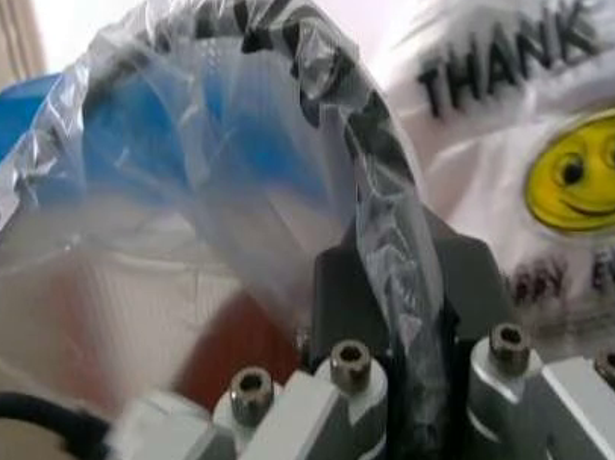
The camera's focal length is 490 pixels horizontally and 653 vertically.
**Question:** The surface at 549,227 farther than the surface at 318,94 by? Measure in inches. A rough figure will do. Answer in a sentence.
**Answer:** The surface at 549,227 is 10 inches farther back.

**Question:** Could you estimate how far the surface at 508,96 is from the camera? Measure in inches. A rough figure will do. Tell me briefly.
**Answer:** Looks like 15 inches.

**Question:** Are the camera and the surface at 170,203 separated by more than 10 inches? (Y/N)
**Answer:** N.

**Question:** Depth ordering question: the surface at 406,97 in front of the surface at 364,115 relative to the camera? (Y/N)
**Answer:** N.

